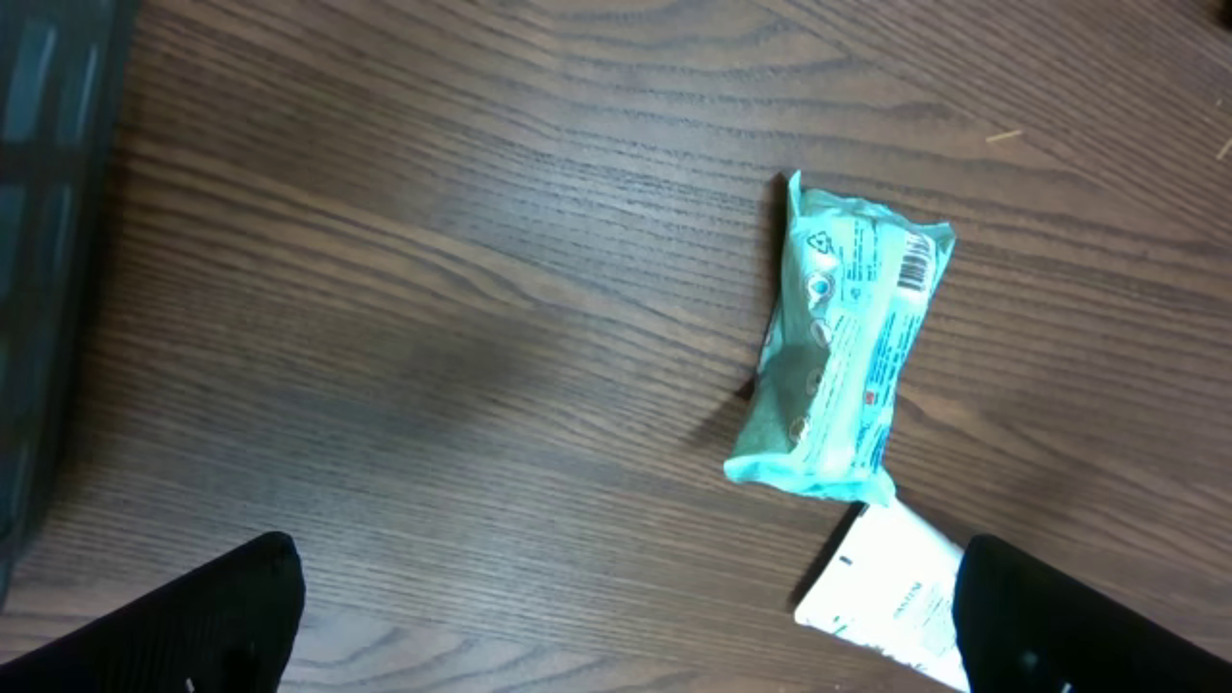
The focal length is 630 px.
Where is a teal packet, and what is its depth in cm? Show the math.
Pixel: (867, 258)
Edges: (768, 327), (905, 358)
Size in pixels = sqrt((905 - 768)**2 + (358 - 327)**2) = 140 px
Physical size ~ 5.5 cm
Depth = focal length * physical size / size in pixels = 630 * 5.5 / 140 = 24.8 cm
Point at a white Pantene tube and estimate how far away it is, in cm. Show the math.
Pixel: (878, 599)
Edges: (881, 651), (933, 529)
Size in pixels = sqrt((933 - 881)**2 + (651 - 529)**2) = 133 px
Physical size ~ 7.0 cm
Depth = focal length * physical size / size in pixels = 630 * 7.0 / 133 = 33.2 cm
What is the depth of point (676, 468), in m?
0.274
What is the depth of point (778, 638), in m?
0.308
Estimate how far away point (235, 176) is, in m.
0.211
